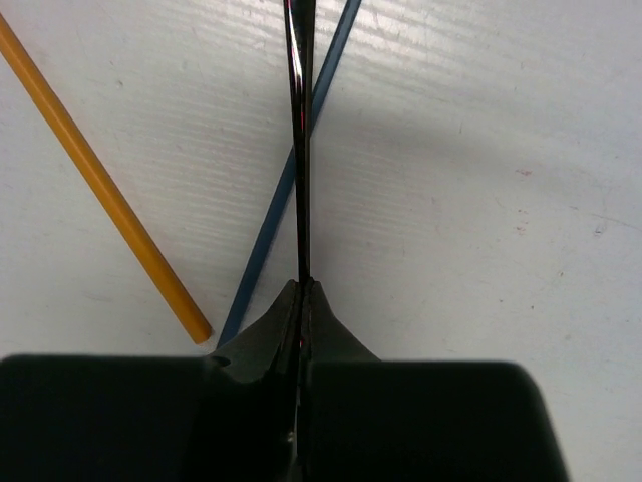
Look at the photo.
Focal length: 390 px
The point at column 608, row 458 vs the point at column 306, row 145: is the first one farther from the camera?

yes

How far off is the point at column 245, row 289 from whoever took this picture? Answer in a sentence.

Along the camera's viewing axis, the point at column 245, row 289 is 15.6 cm out.

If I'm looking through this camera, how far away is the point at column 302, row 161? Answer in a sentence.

The distance between the lens and the point at column 302, row 161 is 13.6 cm.

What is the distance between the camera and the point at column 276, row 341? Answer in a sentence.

In this image, the depth of the point at column 276, row 341 is roughly 8.8 cm.

